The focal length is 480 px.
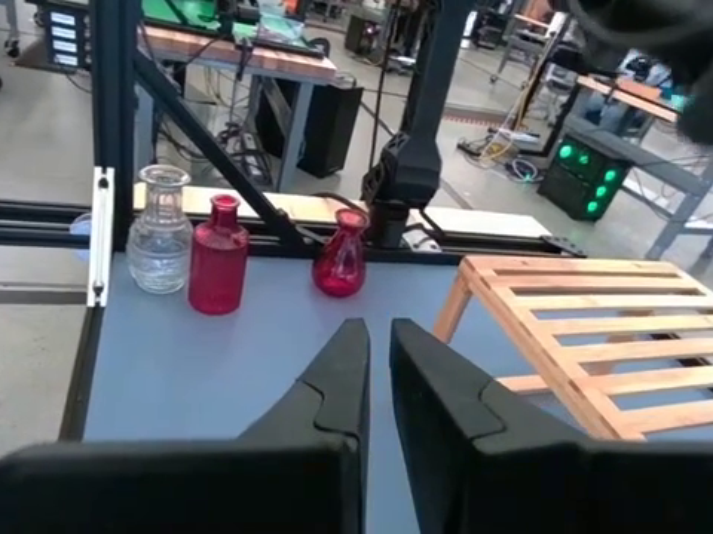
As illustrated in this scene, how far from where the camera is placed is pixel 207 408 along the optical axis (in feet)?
1.366

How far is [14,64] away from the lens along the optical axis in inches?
120.03

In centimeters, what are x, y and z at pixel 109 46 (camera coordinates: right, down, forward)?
(-22.9, -20.4, 42.8)

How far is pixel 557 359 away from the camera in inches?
12.63

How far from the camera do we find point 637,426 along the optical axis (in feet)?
0.938

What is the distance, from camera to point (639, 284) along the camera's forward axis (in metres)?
0.439

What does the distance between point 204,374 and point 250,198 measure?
23.1 centimetres

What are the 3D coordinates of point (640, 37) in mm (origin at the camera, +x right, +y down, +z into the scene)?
(172, -139, 301)

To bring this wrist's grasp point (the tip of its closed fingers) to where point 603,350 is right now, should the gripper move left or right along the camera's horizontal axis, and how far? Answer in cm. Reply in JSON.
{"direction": "right", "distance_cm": 16.6}

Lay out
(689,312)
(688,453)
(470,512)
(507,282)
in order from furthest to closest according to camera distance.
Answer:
(689,312), (507,282), (470,512), (688,453)

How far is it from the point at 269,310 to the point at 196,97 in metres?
2.654

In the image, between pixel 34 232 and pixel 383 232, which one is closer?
pixel 34 232

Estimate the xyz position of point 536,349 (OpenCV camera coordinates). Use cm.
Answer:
(12.0, 5.5, 33.2)

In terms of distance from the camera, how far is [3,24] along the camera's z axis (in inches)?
131.40

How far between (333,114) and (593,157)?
1.643 m

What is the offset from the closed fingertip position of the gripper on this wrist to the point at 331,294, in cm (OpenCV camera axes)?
(-3.5, 1.6, 48.5)

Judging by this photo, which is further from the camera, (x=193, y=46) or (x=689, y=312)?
(x=193, y=46)

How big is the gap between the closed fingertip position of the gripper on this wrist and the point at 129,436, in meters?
0.343

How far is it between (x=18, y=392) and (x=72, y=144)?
1.554 m

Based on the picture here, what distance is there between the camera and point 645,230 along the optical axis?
3.147 m

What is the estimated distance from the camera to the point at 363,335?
0.319 feet

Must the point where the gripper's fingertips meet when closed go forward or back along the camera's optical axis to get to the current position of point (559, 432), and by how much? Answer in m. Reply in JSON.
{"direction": "back", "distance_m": 0.048}

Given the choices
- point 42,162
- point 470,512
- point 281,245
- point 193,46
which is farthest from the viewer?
point 42,162

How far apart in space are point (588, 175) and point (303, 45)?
2.050m

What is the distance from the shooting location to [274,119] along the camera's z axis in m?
2.233

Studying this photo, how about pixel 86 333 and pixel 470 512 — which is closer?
pixel 470 512

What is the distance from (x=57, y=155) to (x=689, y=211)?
10.747 ft
